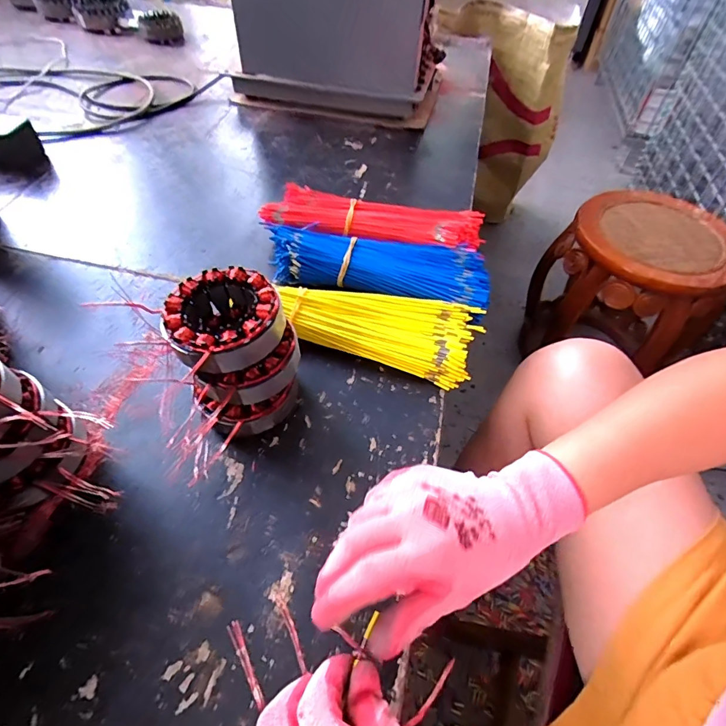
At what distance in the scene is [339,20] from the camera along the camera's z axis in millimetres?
652

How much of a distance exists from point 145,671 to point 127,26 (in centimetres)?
117.3

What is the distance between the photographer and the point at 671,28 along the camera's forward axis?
1.336 meters

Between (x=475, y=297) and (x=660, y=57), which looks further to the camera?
(x=660, y=57)

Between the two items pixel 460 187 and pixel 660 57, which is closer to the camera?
pixel 460 187

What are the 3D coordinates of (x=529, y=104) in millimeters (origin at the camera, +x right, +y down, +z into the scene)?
(418, -649, 1104)

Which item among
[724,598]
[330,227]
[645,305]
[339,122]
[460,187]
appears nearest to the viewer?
[724,598]

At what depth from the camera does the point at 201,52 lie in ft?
3.116

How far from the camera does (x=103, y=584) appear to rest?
12.57 inches

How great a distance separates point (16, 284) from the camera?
1.639 feet

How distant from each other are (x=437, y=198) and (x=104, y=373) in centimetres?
48.0

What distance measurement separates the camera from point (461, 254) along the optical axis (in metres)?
0.492

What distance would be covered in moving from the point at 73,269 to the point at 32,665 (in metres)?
0.394

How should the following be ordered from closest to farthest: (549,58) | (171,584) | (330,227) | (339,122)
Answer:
1. (171,584)
2. (330,227)
3. (339,122)
4. (549,58)

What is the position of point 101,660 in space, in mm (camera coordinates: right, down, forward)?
(-171, 195, 292)

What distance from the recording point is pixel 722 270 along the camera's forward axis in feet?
2.708

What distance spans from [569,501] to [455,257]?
0.980ft

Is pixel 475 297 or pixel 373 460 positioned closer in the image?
pixel 373 460

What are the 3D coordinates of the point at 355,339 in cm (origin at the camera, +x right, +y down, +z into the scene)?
(-0.7, -2.3, 42.5)

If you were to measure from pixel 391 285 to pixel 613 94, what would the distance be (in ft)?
6.280

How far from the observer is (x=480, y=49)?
0.951 m

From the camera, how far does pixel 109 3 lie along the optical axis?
3.137ft

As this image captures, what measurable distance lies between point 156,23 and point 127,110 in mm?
341
